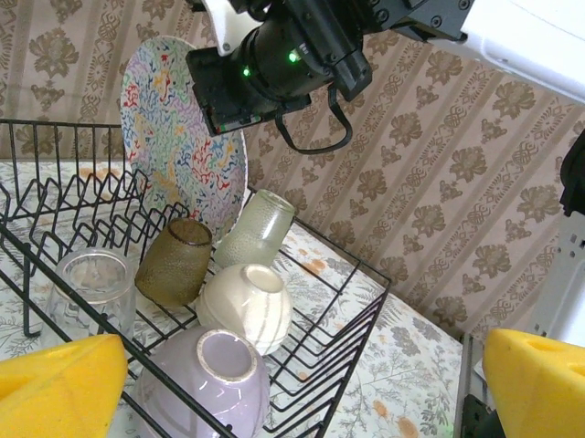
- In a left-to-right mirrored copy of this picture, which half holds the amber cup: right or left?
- right
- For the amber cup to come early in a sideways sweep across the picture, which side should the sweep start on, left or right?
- left
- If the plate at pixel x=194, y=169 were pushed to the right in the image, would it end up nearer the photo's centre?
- yes
